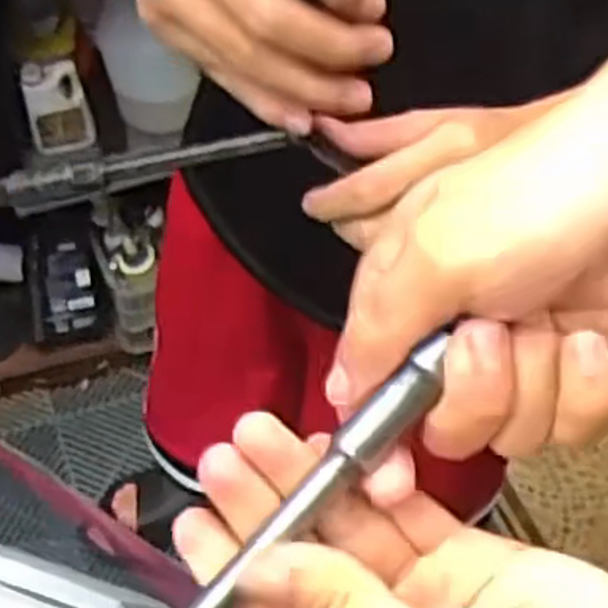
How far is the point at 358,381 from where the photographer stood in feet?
0.985

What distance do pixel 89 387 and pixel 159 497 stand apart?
0.278 meters

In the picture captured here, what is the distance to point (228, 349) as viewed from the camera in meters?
0.974

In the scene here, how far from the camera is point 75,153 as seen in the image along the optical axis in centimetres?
151.2

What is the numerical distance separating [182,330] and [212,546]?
0.722 metres

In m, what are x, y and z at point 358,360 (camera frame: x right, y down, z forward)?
(0.016, 0.017, 0.298)

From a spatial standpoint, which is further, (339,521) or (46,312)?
(46,312)

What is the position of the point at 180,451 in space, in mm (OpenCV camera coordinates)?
(-133, 158, 1060)

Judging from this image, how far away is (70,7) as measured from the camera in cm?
152.8

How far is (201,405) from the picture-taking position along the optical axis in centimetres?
101.3

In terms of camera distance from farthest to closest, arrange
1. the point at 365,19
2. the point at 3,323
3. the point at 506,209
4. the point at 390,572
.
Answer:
1. the point at 3,323
2. the point at 365,19
3. the point at 390,572
4. the point at 506,209

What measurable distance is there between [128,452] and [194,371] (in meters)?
0.708

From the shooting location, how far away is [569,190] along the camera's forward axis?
0.902ft

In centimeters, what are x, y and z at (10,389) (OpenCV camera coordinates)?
(-49.3, 14.3, 165.3)

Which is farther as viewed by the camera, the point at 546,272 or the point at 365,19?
the point at 365,19

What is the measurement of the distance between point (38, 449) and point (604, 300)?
4.840ft

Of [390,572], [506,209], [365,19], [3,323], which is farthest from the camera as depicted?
[3,323]

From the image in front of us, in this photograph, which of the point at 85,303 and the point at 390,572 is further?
the point at 85,303

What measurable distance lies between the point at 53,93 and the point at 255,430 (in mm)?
1223

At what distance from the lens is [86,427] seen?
5.466ft

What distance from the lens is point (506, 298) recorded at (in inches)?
11.01

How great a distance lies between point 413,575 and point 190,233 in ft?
2.289

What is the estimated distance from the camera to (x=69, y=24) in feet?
5.091
